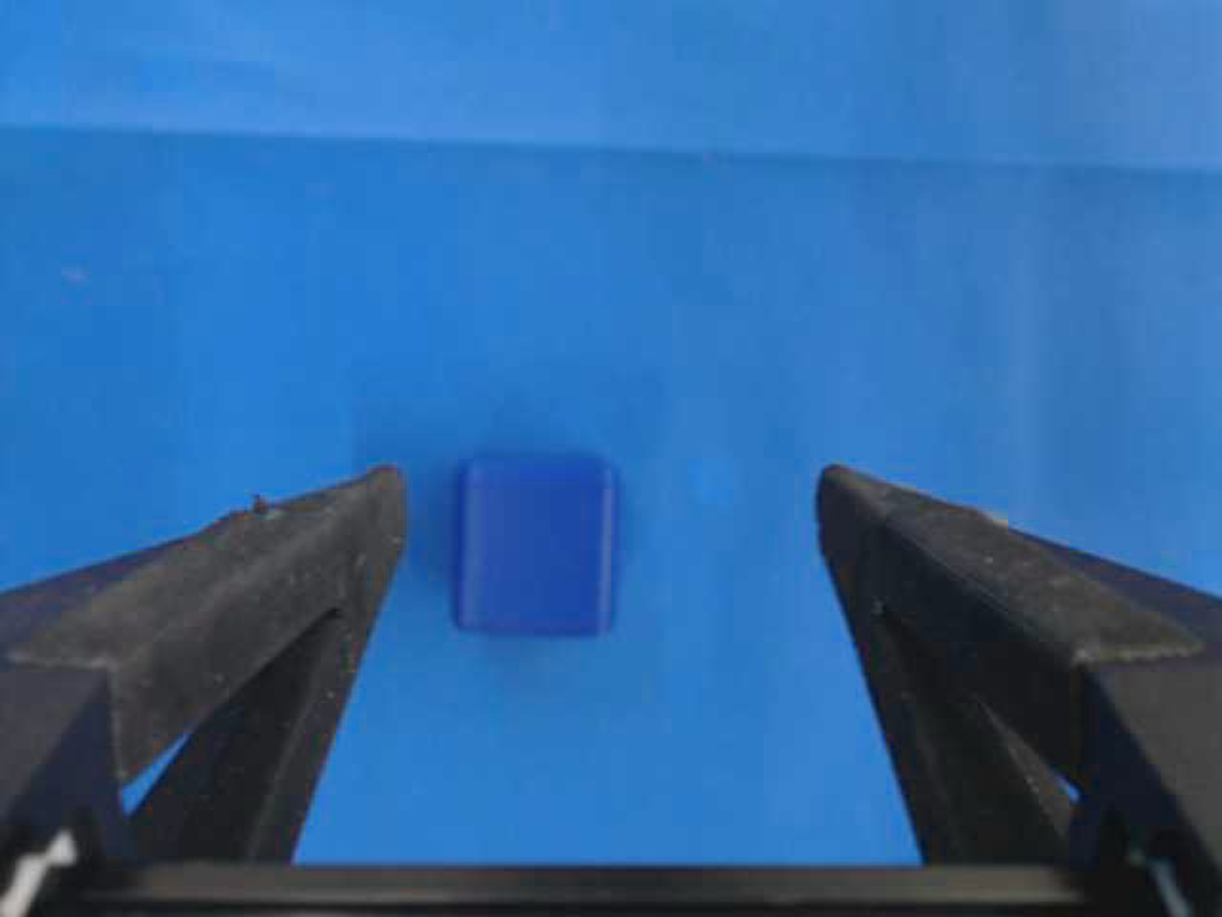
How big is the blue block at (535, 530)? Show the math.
Physical size ≈ 4.4 cm
Edges: (531, 634), (538, 453)
Apparent size = √((538 − 531)² + (634 − 453)²) = 181 px
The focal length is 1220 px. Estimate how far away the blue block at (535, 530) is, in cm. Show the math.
Depth = focal length × physical size ÷ apparent size = 1220 × 4.4 ÷ 181 = 29.7 cm
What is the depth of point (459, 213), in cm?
31.9
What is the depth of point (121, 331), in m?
0.318
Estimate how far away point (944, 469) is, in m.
0.328
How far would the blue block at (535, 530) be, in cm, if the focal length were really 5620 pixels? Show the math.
Depth = focal length × physical size ÷ apparent size = 5620 × 4.4 ÷ 181 = 136.6 cm
